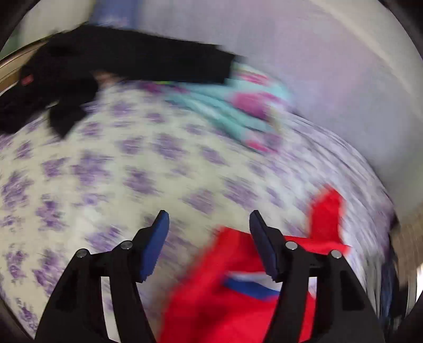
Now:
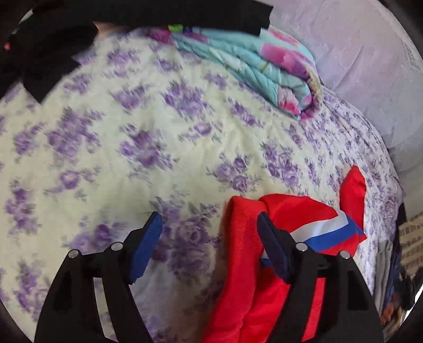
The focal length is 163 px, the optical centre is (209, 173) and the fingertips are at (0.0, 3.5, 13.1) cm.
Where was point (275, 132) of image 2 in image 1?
[239, 168]
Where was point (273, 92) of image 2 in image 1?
[240, 134]
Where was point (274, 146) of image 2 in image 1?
[237, 180]
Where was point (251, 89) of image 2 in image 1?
[223, 133]
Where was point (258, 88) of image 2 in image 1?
[229, 132]
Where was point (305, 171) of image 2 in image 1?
[268, 198]
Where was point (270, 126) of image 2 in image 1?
[234, 163]
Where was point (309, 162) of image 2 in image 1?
[273, 190]
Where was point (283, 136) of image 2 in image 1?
[246, 170]
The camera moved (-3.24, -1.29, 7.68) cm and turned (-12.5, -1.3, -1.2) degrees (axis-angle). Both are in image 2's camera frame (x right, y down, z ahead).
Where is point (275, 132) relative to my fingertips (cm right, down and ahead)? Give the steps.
In image 1: (239, 168)
Lens distortion: too large to triangulate
Depth by eye ≈ 23.0 cm
Right of the camera ≈ 10.2 cm
Down from the camera ≈ -6.4 cm
Offset = (right, down, depth) − fingertips = (10.2, -6.4, 23.0) − (0.0, 3.5, 13.1) = (10.2, -9.9, 9.9) cm
Would closing now pinch that exact spot? no
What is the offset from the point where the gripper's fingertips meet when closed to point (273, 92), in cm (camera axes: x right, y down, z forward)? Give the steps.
In image 1: (240, 134)
Lens distortion: too large to triangulate
Depth by eye ≈ 25.8 cm
Right of the camera ≈ 12.0 cm
Down from the camera ≈ -15.2 cm
Offset = (right, down, depth) − fingertips = (12.0, -15.2, 25.8) − (0.0, 3.5, 13.1) = (12.0, -18.7, 12.7) cm
Would closing now pinch that exact spot? no
